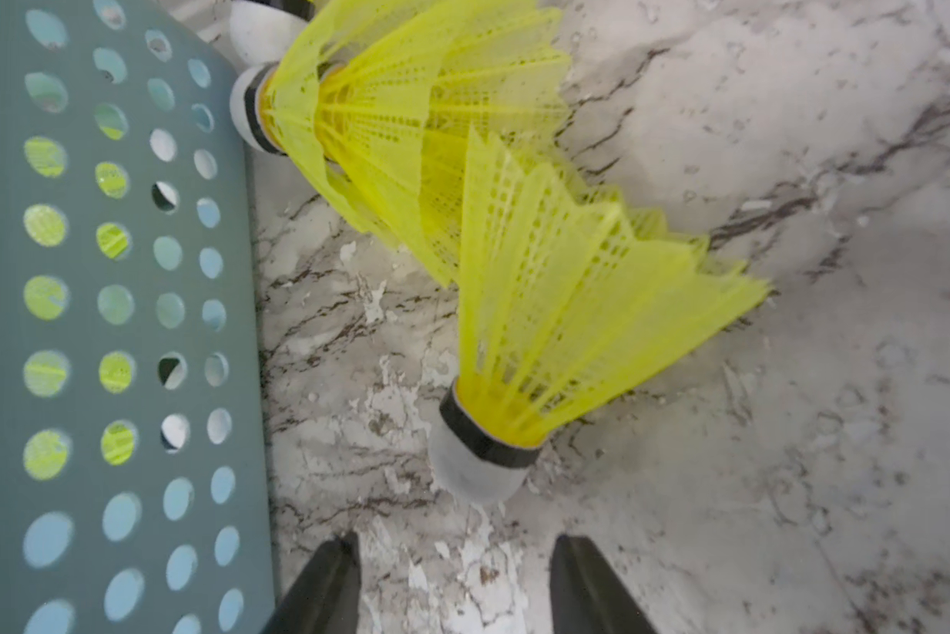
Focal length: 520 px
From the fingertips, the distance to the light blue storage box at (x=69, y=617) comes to 0.070 metres.
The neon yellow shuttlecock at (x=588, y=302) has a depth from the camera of 0.092 metres.
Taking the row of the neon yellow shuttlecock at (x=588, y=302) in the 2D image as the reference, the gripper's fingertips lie below it.
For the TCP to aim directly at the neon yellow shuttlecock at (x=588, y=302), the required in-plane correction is 0.025 metres right and 0.043 metres up.
